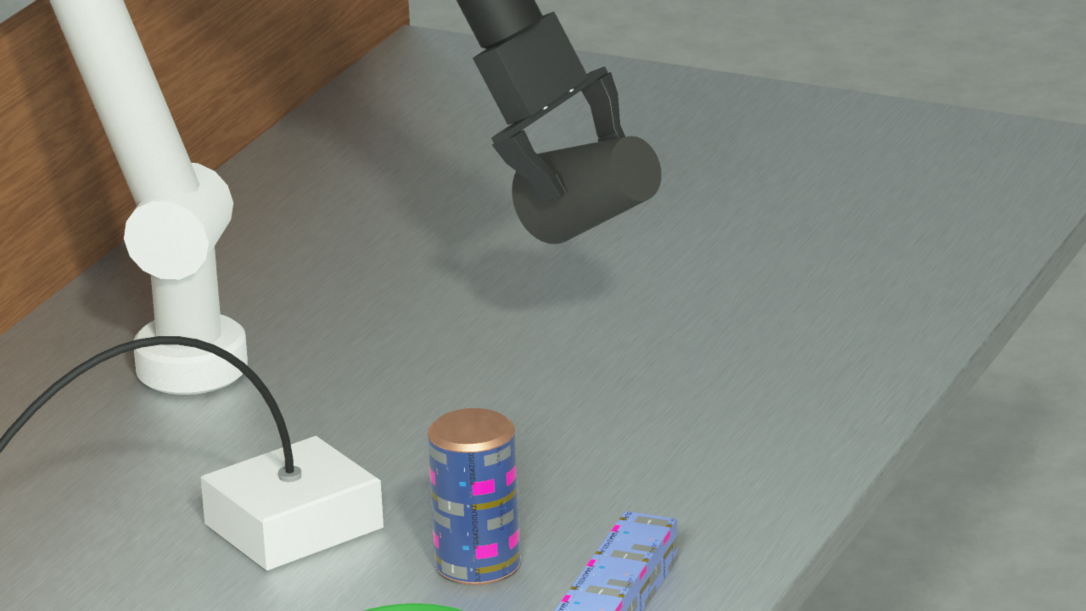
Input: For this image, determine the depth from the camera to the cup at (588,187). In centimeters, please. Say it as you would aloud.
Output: three hundred three centimetres
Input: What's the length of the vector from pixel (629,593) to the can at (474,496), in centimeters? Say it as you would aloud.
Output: fourteen centimetres
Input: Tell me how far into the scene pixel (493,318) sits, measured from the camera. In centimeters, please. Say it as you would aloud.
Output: three hundred twenty-nine centimetres
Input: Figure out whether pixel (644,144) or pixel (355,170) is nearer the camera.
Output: pixel (644,144)
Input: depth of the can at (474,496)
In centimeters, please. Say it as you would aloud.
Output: two hundred eighty-four centimetres
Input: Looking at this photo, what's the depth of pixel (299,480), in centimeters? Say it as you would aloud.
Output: two hundred ninety-four centimetres
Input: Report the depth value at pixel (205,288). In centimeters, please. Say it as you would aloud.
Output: three hundred sixteen centimetres
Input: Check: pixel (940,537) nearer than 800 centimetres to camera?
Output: yes
